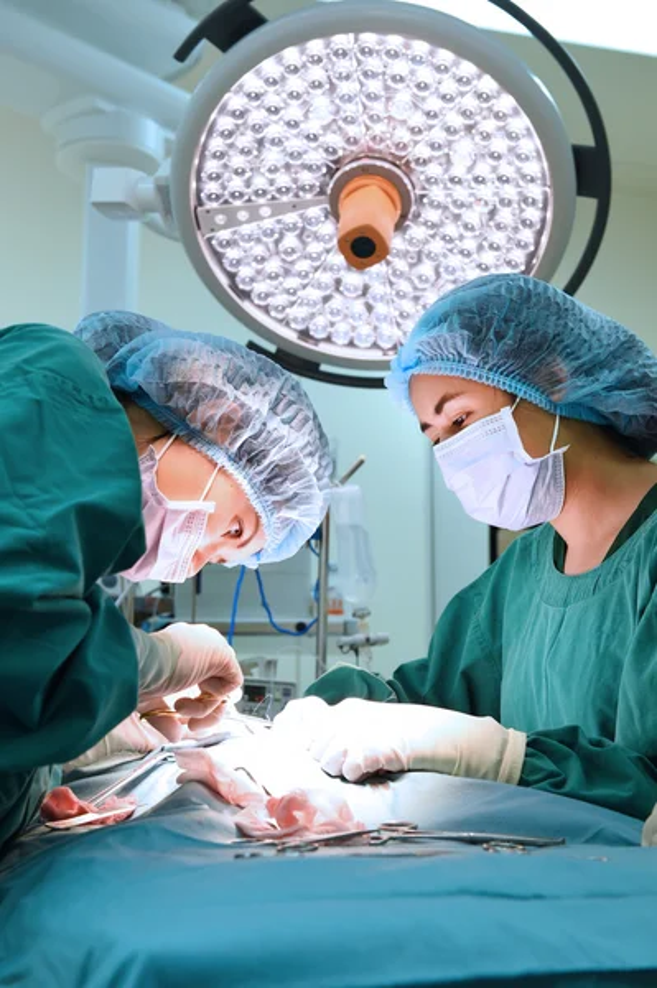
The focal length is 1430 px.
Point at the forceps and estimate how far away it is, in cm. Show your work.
Pixel: (463, 838)
Opposite edges: (372, 834), (562, 843)
Size in pixels = sqrt((562 - 372)^2 + (843 - 834)^2) = 190 px
Actual size ≈ 14.0 cm
Depth = focal length * actual size / size in pixels = 1430 * 14.0 / 190 = 105.4 cm
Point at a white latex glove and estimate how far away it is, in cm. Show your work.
Pixel: (400, 740)
Opposite edges: (272, 727), (522, 753)
Size in pixels = sqrt((522 - 272)^2 + (753 - 727)^2) = 251 px
Actual size ≈ 23.5 cm
Depth = focal length * actual size / size in pixels = 1430 * 23.5 / 251 = 133.9 cm
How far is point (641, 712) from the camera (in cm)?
130.9
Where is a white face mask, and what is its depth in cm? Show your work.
Pixel: (168, 526)
Opposite edges: (168, 582), (172, 437)
Size in pixels = sqrt((172 - 168)^2 + (582 - 437)^2) = 145 px
Actual size ≈ 14.2 cm
Depth = focal length * actual size / size in pixels = 1430 * 14.2 / 145 = 140.0 cm
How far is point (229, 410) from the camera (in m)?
1.404
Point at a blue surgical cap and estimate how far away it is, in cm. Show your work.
Pixel: (224, 417)
Opposite edges: (109, 312), (323, 509)
Size in pixels = sqrt((323 - 109)^2 + (509 - 312)^2) = 291 px
Actual size ≈ 28.9 cm
Depth = focal length * actual size / size in pixels = 1430 * 28.9 / 291 = 142.0 cm
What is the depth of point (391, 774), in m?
1.346
